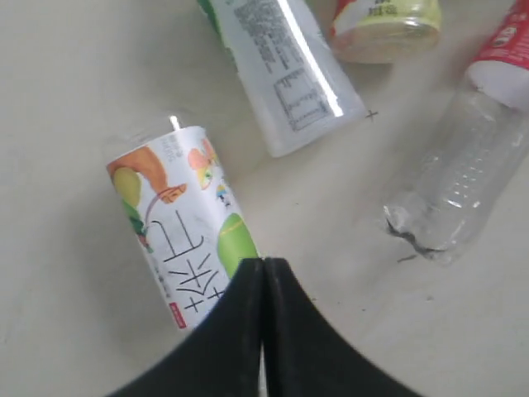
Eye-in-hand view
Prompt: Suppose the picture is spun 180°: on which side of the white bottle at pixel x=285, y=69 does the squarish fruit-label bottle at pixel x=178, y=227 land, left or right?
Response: right

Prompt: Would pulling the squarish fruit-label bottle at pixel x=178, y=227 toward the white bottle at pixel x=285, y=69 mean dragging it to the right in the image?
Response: yes

